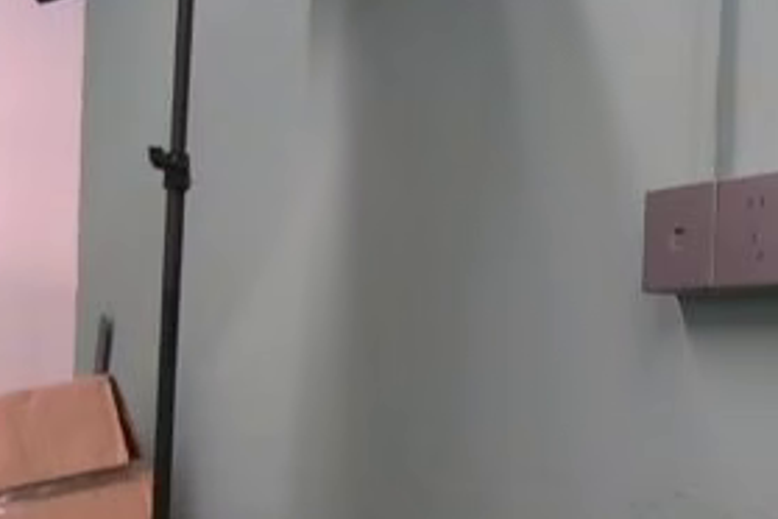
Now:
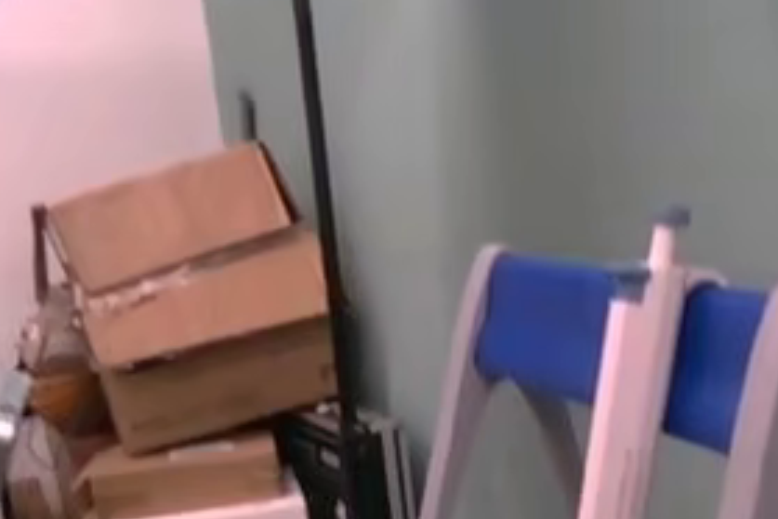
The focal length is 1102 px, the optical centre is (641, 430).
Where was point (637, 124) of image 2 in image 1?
[492, 427]
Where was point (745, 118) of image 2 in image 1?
[597, 442]
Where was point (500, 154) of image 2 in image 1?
[355, 430]
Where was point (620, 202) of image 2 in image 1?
[468, 498]
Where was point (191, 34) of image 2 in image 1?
[59, 254]
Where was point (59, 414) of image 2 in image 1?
out of view
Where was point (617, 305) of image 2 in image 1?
out of view
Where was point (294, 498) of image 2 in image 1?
out of view
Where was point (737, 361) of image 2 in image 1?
out of view
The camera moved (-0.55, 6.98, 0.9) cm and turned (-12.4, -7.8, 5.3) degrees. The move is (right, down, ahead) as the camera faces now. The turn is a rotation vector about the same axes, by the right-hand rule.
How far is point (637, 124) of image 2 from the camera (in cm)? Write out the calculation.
Match in image 1: (492, 427)
Lens distortion: small
Without the rotation = (492, 427) rotated by (12.4, 7.8, -5.3) degrees = (631, 193)
Parallax in y = 193 - 124 = 69 px
Pixels from centre = 193 - 430 = -237 px
Depth = (focal length · move down - pixels from centre · move ahead) / parallax = (1102 · 6.98 - (-237) · 0.9) / 69 = (7691.96 - (-213.3)) / 69 = 7905.26 / 69 = 114.6 cm
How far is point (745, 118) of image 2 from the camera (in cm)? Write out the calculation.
Match in image 1: (597, 442)
Lens distortion: small
Without the rotation = (597, 442) rotated by (12.4, 7.8, -5.3) degrees = (738, 197)
Parallax in y = 197 - 118 = 79 px
Pixels from centre = 197 - 430 = -233 px
Depth = (focal length · move down - pixels from centre · move ahead) / parallax = (1102 · 6.98 - (-233) · 0.9) / 79 = (7691.96 - (-209.7)) / 79 = 7901.66 / 79 = 100.0 cm
